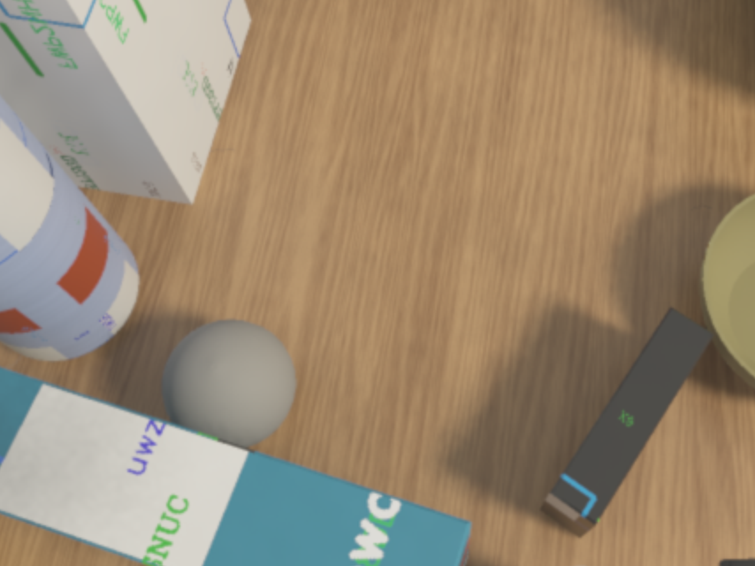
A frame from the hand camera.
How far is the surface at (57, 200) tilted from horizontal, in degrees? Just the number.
90

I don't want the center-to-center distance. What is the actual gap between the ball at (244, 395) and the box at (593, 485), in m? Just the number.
0.088

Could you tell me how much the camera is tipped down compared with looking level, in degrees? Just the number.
69

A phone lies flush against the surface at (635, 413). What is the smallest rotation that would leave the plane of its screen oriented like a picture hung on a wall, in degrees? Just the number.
90

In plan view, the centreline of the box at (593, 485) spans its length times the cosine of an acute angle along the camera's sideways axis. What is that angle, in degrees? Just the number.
53

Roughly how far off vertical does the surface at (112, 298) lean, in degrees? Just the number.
0

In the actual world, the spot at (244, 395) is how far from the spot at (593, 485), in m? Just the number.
0.110

